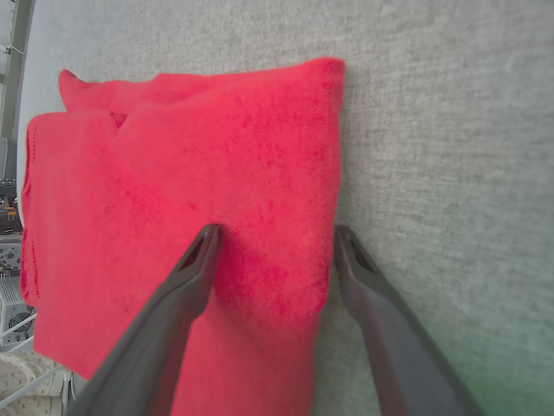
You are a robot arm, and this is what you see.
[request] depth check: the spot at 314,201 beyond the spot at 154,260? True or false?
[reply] False.
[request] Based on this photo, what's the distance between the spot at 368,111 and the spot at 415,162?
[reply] About 1.0 in.
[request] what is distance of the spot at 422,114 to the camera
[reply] About 3.5 in.
